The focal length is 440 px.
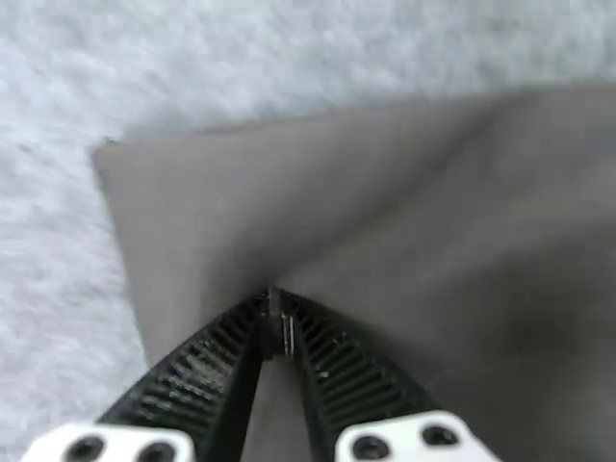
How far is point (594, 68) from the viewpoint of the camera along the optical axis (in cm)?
12.0

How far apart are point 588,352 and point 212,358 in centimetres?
10.2

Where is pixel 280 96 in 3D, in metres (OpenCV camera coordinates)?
(-0.005, -0.035, 0.117)

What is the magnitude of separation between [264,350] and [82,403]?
5.8cm

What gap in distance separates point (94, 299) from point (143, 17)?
76mm

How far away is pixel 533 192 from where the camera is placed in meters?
0.113

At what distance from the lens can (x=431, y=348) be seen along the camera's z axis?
12.1cm

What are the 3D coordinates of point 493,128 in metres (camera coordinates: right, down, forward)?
(0.049, -0.025, 0.110)

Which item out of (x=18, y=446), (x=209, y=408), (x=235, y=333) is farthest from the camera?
(x=18, y=446)

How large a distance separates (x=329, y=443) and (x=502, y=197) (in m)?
0.076

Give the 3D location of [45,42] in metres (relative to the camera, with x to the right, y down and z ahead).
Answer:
(-0.065, -0.047, 0.112)

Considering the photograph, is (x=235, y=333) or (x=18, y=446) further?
(x=18, y=446)

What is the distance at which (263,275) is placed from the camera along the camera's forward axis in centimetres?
11.9

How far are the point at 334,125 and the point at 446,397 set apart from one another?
0.082 meters

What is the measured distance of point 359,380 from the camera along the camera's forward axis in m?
0.088

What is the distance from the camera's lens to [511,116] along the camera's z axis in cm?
11.0

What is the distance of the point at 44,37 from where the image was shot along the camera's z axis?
112 mm

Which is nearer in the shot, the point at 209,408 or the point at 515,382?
the point at 209,408

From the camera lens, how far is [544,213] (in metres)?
0.114

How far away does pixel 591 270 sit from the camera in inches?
4.56

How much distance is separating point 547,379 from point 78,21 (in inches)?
6.23

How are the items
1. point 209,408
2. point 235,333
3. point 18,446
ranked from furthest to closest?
1. point 18,446
2. point 235,333
3. point 209,408

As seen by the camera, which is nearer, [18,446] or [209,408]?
[209,408]
